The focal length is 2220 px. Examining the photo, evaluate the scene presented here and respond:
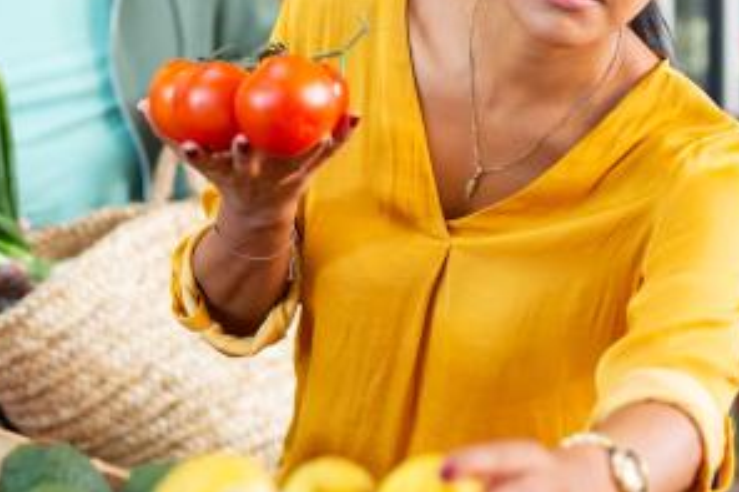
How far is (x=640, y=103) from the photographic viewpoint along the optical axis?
2071 mm

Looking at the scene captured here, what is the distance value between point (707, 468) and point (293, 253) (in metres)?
0.52

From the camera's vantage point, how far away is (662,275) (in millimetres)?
1914

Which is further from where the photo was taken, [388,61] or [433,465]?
[388,61]

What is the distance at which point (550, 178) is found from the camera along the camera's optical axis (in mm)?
2056

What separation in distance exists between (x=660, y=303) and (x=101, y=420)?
94cm

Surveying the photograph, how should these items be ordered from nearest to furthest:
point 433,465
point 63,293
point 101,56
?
point 433,465 → point 63,293 → point 101,56

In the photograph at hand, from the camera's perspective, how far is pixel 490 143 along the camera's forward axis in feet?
7.00

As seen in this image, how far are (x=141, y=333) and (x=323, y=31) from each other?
1.73 feet

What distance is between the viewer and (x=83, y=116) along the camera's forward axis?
10.9 ft

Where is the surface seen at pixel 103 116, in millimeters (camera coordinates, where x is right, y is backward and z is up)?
(-399, -3319, 195)

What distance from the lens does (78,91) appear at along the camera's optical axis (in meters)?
3.31

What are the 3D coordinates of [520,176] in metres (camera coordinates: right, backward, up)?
(0.14, -2.11, 0.07)

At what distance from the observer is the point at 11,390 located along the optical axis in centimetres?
258

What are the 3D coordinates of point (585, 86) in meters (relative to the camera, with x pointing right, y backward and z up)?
(0.21, -2.12, 0.15)

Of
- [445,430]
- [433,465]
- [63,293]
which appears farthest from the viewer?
[63,293]

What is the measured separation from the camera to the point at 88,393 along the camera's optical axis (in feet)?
8.48

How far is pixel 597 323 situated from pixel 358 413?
10.0 inches

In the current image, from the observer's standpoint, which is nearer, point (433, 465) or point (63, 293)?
point (433, 465)

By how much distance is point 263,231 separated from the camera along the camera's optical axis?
199 centimetres

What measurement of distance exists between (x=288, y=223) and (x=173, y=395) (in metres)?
0.68

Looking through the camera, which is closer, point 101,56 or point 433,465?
point 433,465

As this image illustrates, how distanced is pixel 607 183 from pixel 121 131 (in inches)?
55.0
